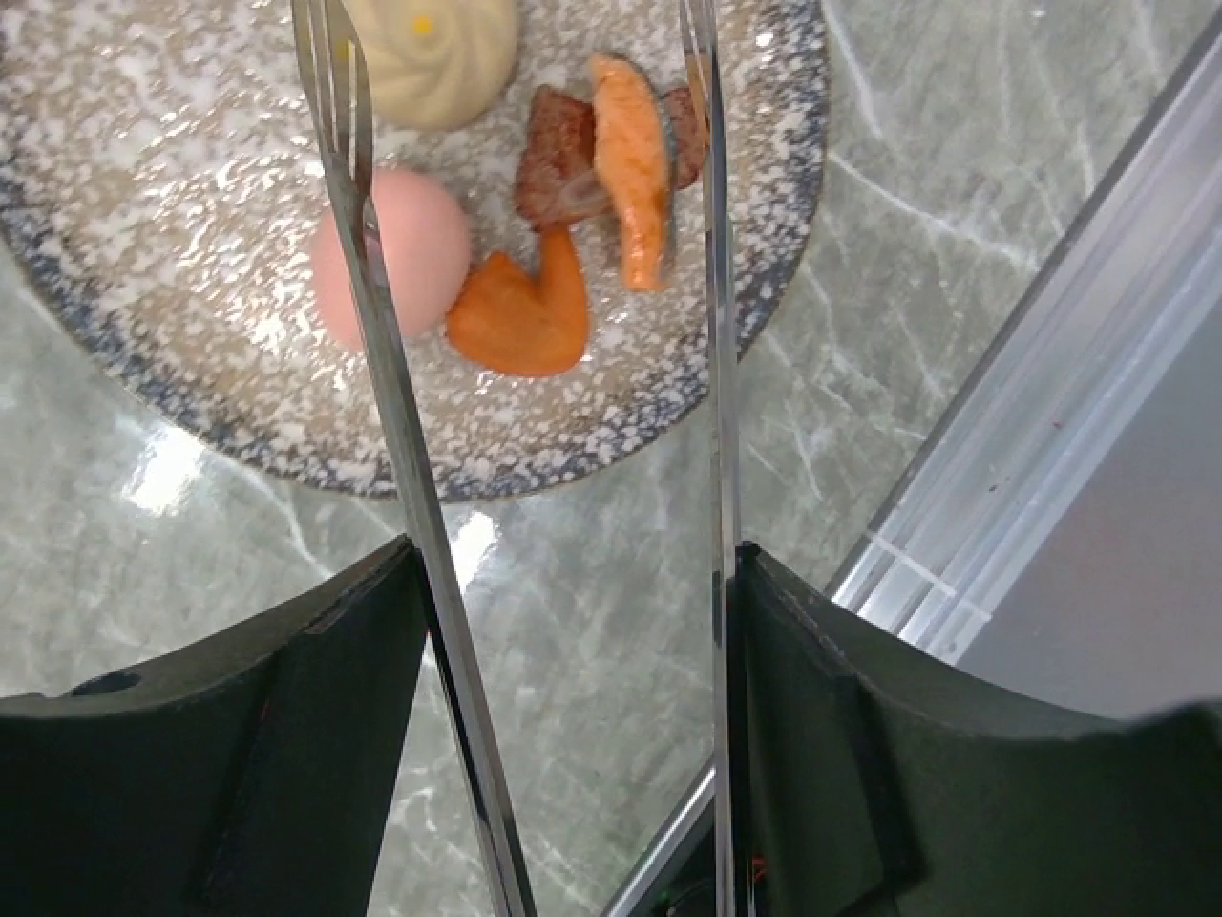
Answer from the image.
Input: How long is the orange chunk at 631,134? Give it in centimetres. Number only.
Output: 7.2
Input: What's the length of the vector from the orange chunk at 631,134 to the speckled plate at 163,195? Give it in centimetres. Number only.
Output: 15.2
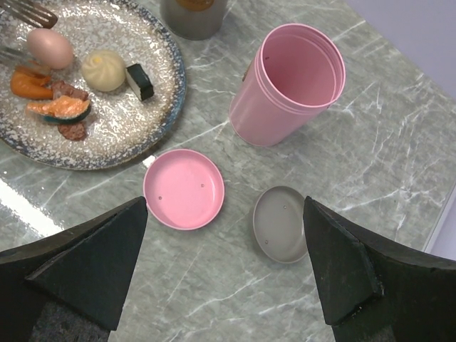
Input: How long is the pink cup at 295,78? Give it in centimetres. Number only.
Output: 17.2
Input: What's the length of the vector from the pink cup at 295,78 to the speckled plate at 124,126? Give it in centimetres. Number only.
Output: 25.9
